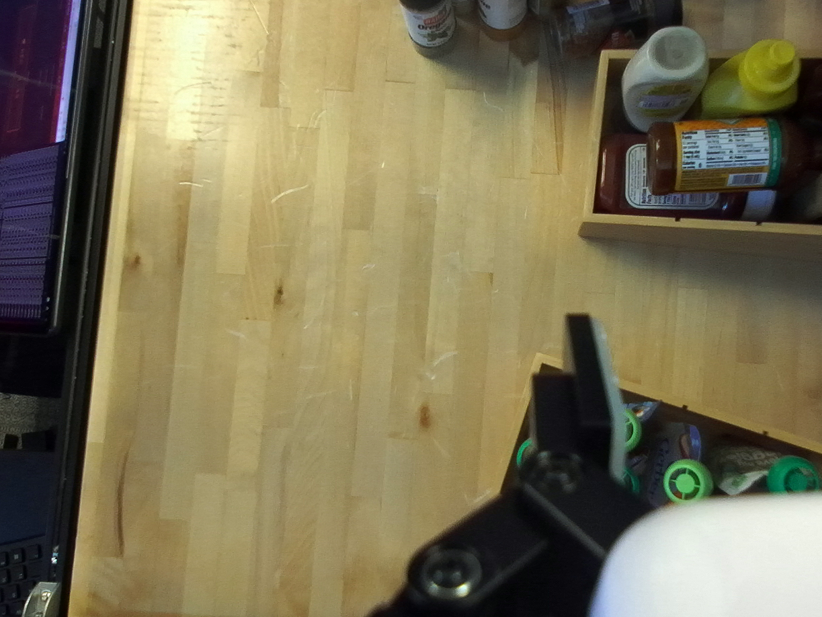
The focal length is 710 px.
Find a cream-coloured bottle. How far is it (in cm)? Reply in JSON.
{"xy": [664, 78], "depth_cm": 50.4}
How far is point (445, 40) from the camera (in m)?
0.630
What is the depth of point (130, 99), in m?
0.654
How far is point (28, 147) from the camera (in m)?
0.668
